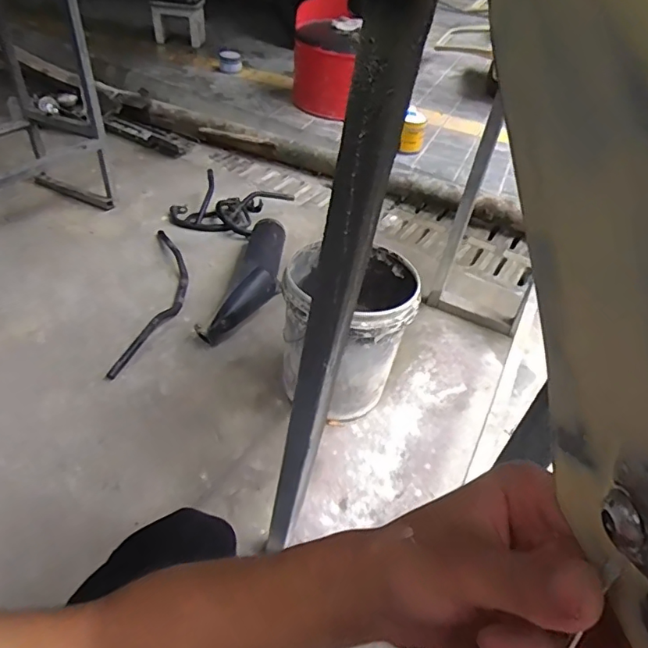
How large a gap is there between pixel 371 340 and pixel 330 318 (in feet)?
1.68

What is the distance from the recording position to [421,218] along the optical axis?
6.830 feet

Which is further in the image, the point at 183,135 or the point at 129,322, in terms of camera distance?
the point at 183,135

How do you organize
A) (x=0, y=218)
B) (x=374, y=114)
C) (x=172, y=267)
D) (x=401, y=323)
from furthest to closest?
(x=0, y=218), (x=172, y=267), (x=401, y=323), (x=374, y=114)

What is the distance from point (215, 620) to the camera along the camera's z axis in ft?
0.96

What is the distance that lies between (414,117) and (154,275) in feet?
4.37

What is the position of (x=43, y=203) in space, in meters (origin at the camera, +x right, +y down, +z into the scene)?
(-1.066, -0.458, 1.904)

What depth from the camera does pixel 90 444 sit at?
1137 millimetres

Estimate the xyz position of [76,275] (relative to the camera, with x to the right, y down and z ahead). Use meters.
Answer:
(-0.787, -0.152, 1.590)

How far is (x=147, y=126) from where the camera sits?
2484 mm

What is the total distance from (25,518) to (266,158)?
176.9cm

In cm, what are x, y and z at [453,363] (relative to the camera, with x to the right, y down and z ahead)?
(37.9, 11.6, 147.2)

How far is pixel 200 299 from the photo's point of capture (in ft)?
5.03

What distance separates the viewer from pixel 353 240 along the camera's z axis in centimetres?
48.6

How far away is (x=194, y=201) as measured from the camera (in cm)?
197.4

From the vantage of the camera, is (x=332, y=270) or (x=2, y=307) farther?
(x=2, y=307)

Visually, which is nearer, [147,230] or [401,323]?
[401,323]

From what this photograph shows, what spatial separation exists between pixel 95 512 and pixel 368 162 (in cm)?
91.2

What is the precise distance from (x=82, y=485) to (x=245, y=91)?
7.448 feet

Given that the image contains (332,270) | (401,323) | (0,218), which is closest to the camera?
(332,270)

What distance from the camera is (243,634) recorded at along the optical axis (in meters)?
0.28

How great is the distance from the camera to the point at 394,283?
1224 millimetres

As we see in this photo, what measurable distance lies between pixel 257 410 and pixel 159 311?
459mm
